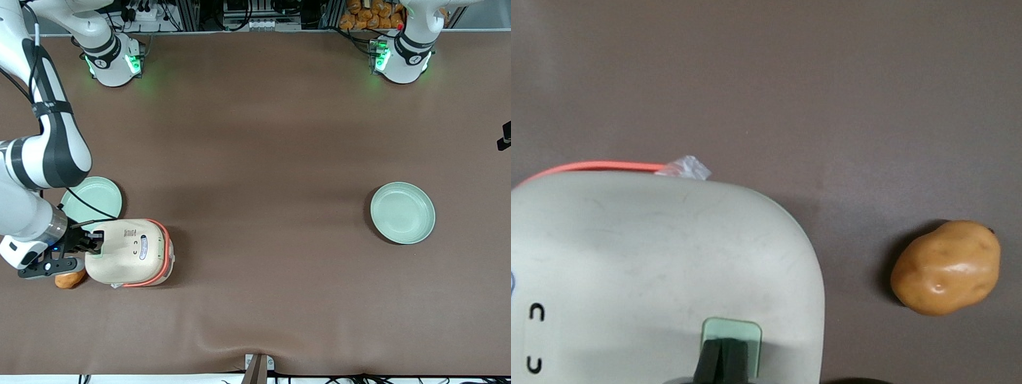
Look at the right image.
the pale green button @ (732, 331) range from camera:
7 inches
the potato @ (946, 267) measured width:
3 inches
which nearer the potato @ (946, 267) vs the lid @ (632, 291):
the lid
